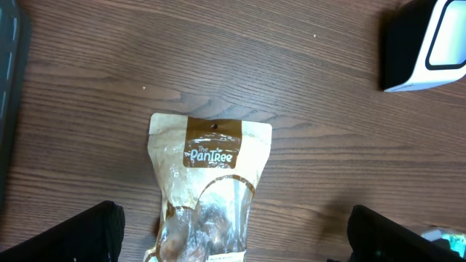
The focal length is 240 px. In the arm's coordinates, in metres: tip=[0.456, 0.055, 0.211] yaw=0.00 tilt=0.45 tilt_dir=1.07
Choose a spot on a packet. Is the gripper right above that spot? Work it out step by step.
Packet: at (209, 153)
Spot straight below the gripper: (195, 149)
Offset right in the image ≈ 0.017 m
Offset up in the image ≈ -0.006 m
Image right, in the arm's axes = (cos(yaw), sin(yaw)) = (cos(0.00), sin(0.00)) = (1.000, 0.000)
Image up, in the arm's axes = (-sin(yaw), cos(yaw)) = (0.000, 1.000)
Move = offset right × image right + offset up × image up = 0.017 × (1.000, 0.000) + (-0.006) × (0.000, 1.000) = (0.017, -0.006) m
Goal = tip + move = (0.456, 0.055) + (0.017, -0.006) = (0.473, 0.049) m
Distance to move = √(0.017² + (-0.006)²) = 0.018 m
Lined up (within 0.02 m)? 0.018 < 0.02, so yes
